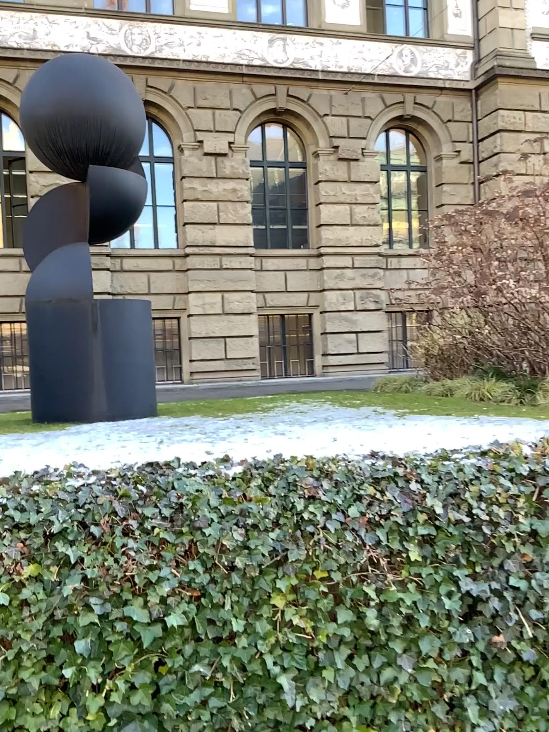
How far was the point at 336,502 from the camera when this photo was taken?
2.70 m

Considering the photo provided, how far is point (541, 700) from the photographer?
2710 millimetres

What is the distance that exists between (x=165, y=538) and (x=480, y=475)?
1.38 metres

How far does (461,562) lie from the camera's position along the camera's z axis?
8.98ft

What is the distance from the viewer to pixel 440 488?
2.91m

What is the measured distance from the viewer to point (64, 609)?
226 cm

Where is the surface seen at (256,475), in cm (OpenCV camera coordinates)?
(-7, 43, 279)

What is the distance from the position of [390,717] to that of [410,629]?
30cm

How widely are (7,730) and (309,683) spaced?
99cm

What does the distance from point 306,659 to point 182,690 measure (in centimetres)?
44

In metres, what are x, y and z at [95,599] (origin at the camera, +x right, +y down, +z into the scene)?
(-0.58, 0.75, 2.30)

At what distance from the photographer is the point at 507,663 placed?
2.70 meters

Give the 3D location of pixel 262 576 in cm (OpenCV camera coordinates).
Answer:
(-4, 73, 249)

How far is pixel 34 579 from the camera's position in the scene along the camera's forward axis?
227cm

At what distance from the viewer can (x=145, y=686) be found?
2.31 m

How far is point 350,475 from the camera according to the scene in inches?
114

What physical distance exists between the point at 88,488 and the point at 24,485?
0.23 meters
